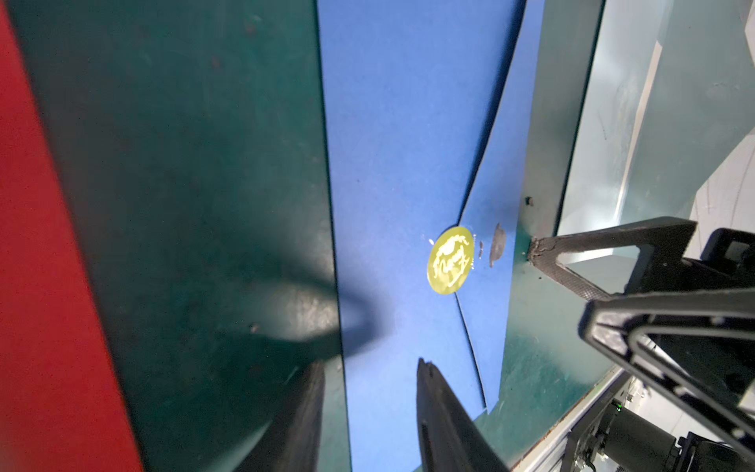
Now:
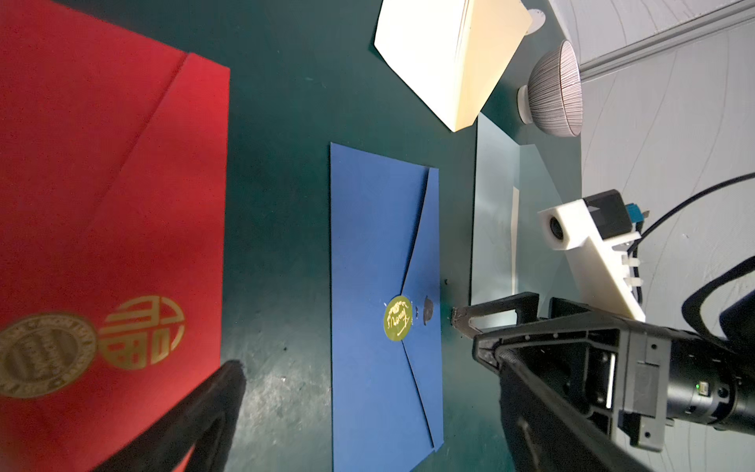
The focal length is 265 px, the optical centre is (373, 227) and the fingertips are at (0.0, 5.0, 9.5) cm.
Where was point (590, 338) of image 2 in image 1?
out of view
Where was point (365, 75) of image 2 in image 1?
out of view
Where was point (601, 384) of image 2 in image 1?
out of view
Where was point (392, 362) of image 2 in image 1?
[438, 322]
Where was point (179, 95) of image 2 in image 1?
out of view
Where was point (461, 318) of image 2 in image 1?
[546, 253]
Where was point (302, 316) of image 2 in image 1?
[283, 270]
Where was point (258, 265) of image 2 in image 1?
[160, 177]
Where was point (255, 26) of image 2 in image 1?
out of view
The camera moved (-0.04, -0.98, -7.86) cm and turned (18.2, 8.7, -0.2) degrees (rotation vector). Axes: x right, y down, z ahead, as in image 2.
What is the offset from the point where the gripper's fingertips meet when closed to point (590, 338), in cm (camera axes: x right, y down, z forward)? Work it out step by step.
Same point in image 1: out of view, so can't triangulate
Depth ≈ 15.8 cm
Right of the camera ≈ 13.0 cm
Down from the camera ≈ 6.3 cm
From the fingertips = (right, down, depth) - fingertips = (13.0, 6.3, 15.8) - (0.0, 5.0, 9.5) = (13.0, 1.3, 6.3) cm
Between the fingers? no
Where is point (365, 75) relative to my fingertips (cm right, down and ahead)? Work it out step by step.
Same point in image 1: out of view, so can't triangulate
Depth ≈ 18.3 cm
Right of the camera ≈ -0.6 cm
Down from the camera ≈ -9.8 cm
From the fingertips = (right, down, depth) - fingertips = (-0.6, -9.8, 18.3) - (0.0, 5.0, 9.5) = (-0.6, -14.8, 8.8) cm
Between the fingers? no
